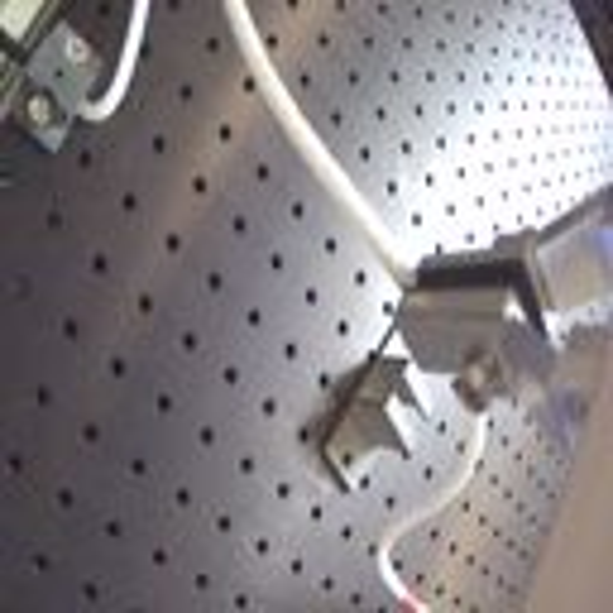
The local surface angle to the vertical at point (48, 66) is 86 degrees.
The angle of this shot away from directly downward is 34 degrees.
